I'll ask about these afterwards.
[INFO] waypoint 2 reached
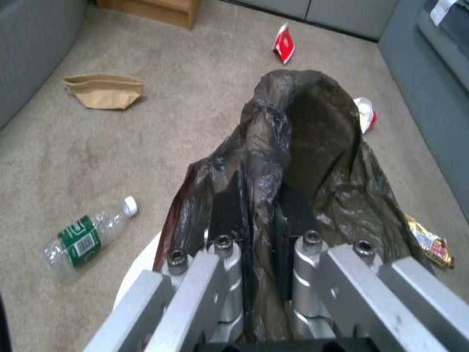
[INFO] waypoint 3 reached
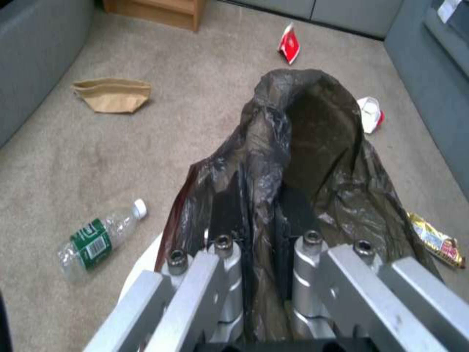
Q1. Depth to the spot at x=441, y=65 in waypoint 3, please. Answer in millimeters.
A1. 896 millimetres

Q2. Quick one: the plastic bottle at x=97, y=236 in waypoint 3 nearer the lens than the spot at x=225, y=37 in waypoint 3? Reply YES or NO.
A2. YES

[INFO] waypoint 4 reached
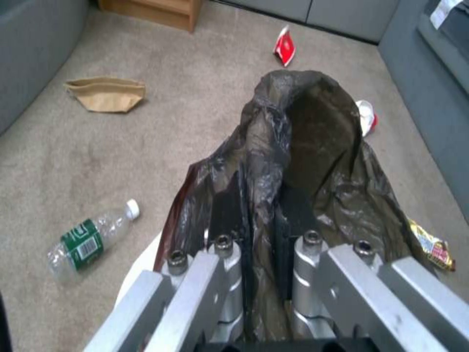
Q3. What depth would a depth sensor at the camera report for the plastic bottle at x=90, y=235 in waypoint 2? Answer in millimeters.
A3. 468 millimetres

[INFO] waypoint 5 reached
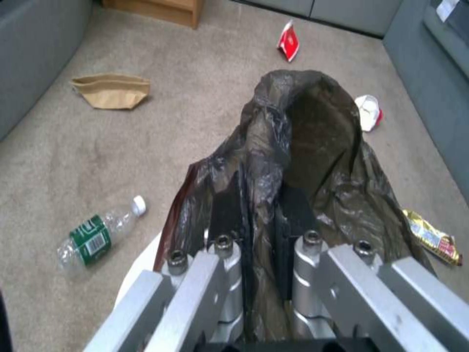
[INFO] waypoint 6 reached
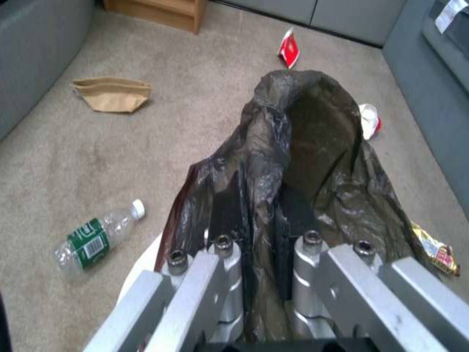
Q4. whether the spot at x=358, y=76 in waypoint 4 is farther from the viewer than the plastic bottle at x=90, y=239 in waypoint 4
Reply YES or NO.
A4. YES

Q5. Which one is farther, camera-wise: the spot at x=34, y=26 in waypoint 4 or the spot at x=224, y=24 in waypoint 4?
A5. The spot at x=224, y=24 in waypoint 4

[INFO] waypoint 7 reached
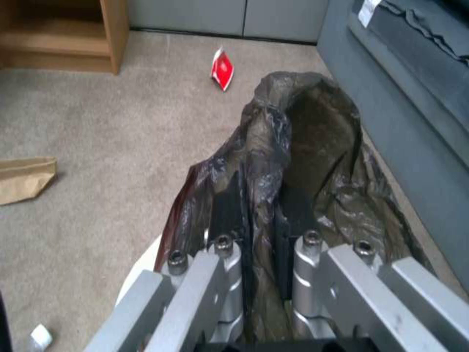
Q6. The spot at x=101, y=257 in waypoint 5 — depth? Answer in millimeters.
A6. 506 millimetres

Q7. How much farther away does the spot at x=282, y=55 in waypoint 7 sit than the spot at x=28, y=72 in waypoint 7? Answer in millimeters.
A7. 383 millimetres

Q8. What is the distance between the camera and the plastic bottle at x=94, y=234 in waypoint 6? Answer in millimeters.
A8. 469 millimetres

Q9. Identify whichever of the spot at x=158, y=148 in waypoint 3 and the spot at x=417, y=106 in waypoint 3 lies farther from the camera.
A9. The spot at x=417, y=106 in waypoint 3

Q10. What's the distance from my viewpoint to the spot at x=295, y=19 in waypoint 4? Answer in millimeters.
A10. 1305 millimetres

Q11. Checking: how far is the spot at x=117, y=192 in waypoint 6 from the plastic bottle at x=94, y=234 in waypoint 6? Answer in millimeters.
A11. 137 millimetres

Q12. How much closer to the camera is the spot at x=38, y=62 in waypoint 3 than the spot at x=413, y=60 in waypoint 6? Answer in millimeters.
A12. 385 millimetres

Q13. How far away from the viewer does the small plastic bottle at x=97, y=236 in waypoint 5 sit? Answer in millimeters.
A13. 470 millimetres

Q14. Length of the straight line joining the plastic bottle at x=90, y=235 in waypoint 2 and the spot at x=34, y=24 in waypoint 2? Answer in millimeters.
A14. 516 millimetres

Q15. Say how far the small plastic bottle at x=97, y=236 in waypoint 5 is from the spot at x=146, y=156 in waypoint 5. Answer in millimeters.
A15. 229 millimetres

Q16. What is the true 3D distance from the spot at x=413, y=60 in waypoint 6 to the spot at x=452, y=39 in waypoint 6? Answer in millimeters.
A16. 183 millimetres

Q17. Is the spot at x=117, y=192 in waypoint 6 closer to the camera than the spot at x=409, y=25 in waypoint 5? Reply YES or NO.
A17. YES

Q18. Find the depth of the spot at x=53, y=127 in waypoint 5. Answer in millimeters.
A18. 649 millimetres

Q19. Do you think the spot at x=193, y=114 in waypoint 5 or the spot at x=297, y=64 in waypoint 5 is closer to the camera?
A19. The spot at x=193, y=114 in waypoint 5

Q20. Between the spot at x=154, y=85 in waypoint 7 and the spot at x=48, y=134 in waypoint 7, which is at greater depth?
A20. The spot at x=154, y=85 in waypoint 7

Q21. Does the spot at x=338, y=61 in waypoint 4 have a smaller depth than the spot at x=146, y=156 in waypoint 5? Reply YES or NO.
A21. NO

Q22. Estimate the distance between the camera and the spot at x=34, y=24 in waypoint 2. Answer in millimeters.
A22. 652 millimetres

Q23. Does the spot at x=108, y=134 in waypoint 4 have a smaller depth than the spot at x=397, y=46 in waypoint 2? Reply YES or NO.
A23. YES

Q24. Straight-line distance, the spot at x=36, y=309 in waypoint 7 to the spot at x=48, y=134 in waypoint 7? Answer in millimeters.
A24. 419 millimetres

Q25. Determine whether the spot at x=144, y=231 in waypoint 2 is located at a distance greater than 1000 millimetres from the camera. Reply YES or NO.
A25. NO

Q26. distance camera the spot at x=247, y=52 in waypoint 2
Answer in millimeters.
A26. 1041 millimetres

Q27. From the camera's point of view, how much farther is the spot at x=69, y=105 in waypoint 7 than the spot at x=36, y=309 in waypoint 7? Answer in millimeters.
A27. 330 millimetres

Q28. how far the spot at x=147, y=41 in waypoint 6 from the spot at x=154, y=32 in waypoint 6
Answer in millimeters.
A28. 60 millimetres

